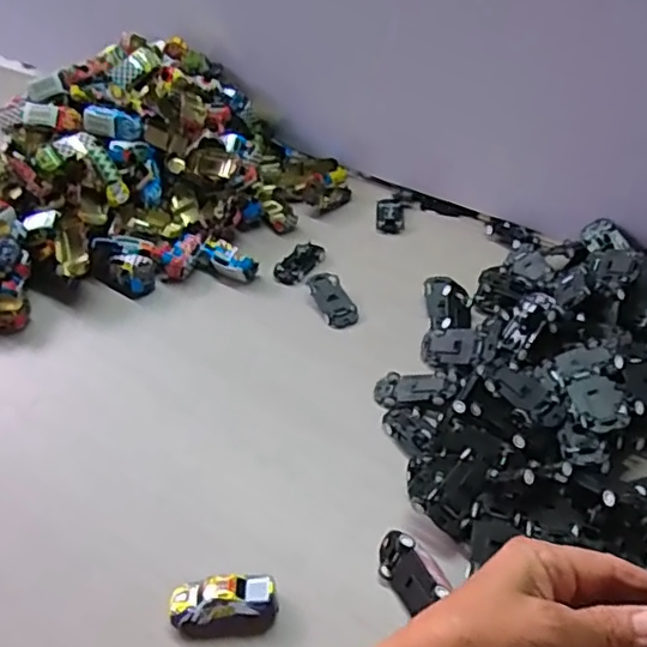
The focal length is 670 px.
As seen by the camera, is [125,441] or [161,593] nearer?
[161,593]

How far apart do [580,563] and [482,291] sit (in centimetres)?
30.3

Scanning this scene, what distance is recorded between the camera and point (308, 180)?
756mm

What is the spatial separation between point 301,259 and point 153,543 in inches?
12.70

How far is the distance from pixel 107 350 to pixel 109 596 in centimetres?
22.7

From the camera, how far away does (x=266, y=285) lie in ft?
2.082

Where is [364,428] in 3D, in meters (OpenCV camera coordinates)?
(0.030, 0.076, 0.490)

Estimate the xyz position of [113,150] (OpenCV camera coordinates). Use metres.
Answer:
(-0.210, -0.173, 0.674)

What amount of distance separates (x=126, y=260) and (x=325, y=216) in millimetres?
217

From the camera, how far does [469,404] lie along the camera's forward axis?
0.476 m

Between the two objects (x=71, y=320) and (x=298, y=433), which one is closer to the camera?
(x=298, y=433)

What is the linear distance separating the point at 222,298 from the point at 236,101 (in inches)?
10.45

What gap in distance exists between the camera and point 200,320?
0.589 metres

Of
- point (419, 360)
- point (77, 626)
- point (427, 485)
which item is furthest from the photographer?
point (419, 360)

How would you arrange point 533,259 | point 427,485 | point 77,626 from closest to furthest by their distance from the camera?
1. point 77,626
2. point 427,485
3. point 533,259

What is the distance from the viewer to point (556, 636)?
0.973ft

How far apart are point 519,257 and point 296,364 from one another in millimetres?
247

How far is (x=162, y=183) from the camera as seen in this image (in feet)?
2.334

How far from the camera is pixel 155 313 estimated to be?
1.990 ft

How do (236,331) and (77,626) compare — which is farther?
(236,331)

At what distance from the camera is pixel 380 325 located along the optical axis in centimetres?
58.9

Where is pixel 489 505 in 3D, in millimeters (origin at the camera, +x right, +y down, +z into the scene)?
(104, 114, 422)

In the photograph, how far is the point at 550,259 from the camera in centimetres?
63.2
